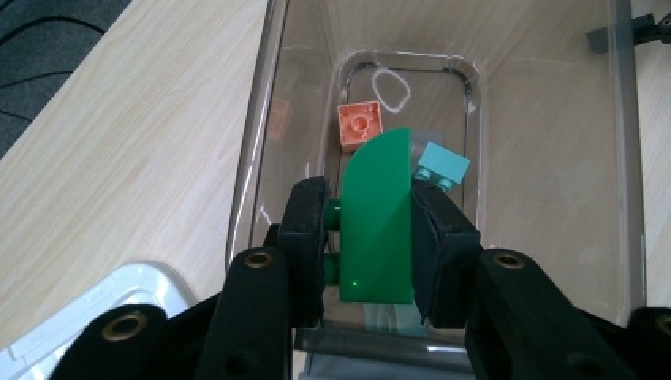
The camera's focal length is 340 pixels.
**For the spot at pixel (76, 87) and the green brick seen at (377, 217), which is farther from the camera? Reply in plain English.**
Between the spot at pixel (76, 87) and the green brick seen at (377, 217), the one lying at greater depth is the spot at pixel (76, 87).

**How far off is the spot at pixel (125, 72) from whoever took this picture in cm? Roughly is fine. Reply in plain English.**
From the viewpoint of this photo, the spot at pixel (125, 72) is 31 cm away.

**Is the spot at pixel (293, 34) at a shallower depth than the spot at pixel (132, 125)? (Y/N)**
Y

**I'd like the distance from the camera to the spot at pixel (176, 273). Report lengths in cm. Roughly is fine. Reply in plain English.**
In camera coordinates, the spot at pixel (176, 273) has a depth of 27 cm.

**Okay, the spot at pixel (68, 32) versus the spot at pixel (598, 231): which one's closer to the camera? Reply in plain English.**
In the depth comparison of the spot at pixel (68, 32) and the spot at pixel (598, 231), the closer one is the spot at pixel (598, 231).

**how far is it the spot at pixel (68, 32) to the green brick seen at (377, 217)
Report lengths in cm. Roughly is fine. Reply in plain English.**
The vector from the spot at pixel (68, 32) to the green brick seen at (377, 217) has a length of 139 cm.

